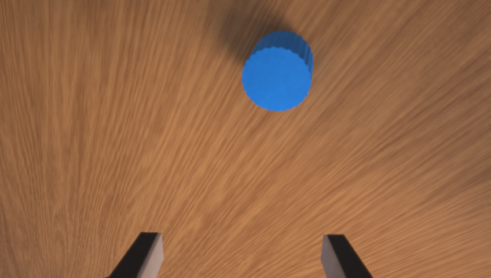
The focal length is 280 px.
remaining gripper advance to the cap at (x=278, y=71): 48 mm
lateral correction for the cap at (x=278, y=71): Right
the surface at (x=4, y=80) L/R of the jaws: Left
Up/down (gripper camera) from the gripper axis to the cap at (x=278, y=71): Up
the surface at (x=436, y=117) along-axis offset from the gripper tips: 62 mm
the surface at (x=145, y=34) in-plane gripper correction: Left 59 mm, up 82 mm
